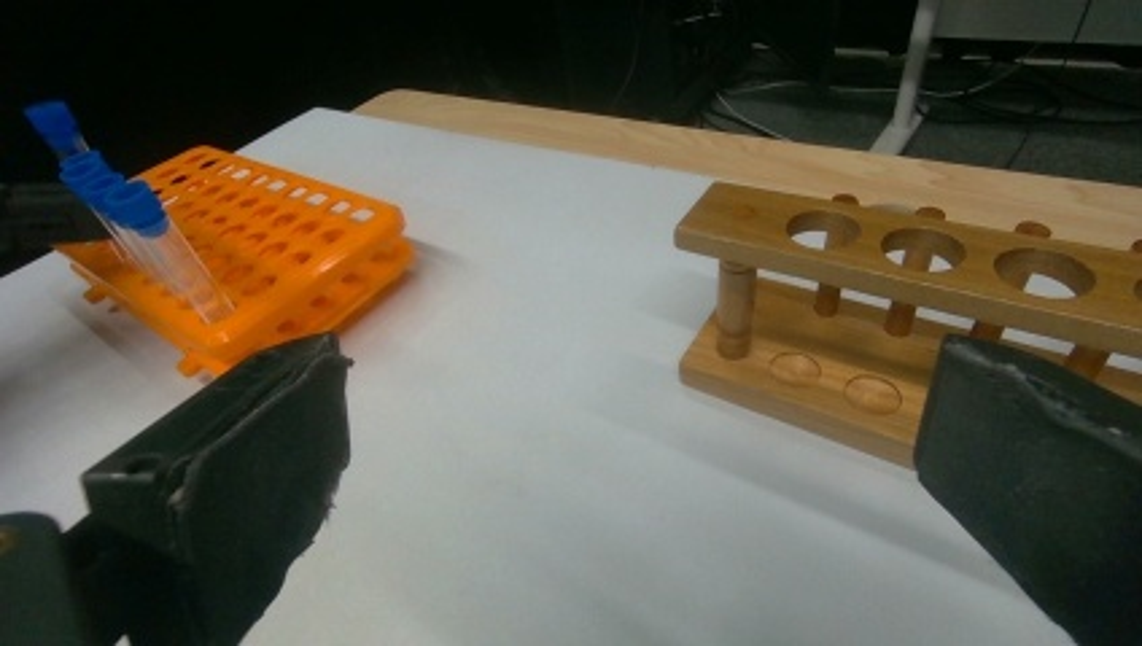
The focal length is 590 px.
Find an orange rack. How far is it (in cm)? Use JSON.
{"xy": [300, 243], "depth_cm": 31.7}
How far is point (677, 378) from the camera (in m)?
0.266
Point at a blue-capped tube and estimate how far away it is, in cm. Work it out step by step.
Position in the image: (136, 211)
Edge pixels: (117, 185), (217, 319)
Apparent size = √((217 − 117)² + (319 − 185)²) = 167 px
Physical size ≈ 6.9 cm
Distance from the camera = focal length × physical size / apparent size = 590 × 6.9 / 167 = 24.4 cm
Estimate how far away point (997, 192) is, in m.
0.354
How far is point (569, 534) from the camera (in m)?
0.220
